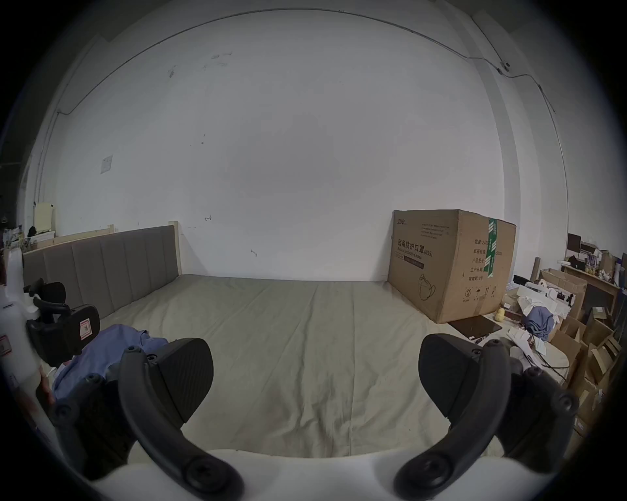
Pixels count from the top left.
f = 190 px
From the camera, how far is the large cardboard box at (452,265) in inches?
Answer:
~24.4 inches
